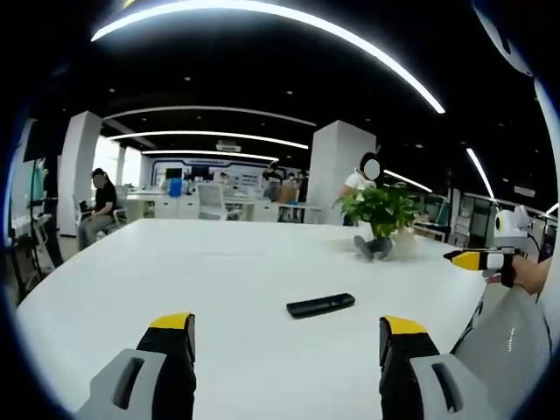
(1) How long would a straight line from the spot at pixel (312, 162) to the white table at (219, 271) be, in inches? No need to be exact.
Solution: 142
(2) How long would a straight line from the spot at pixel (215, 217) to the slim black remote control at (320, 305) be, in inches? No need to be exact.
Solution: 78
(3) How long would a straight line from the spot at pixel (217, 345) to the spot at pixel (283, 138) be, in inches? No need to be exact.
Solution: 198
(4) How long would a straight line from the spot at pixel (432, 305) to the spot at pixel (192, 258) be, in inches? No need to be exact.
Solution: 27
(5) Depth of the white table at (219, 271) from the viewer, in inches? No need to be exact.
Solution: 18
